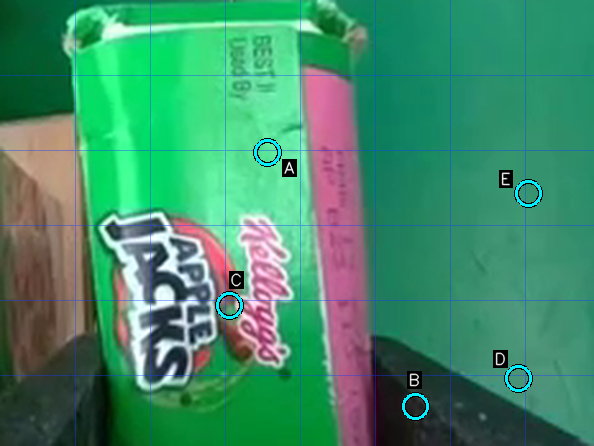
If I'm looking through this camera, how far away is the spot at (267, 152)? ~92 millimetres
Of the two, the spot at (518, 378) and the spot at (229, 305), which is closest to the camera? The spot at (229, 305)
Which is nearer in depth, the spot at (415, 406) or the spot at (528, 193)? The spot at (415, 406)
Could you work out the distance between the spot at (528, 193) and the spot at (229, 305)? ~200 millimetres
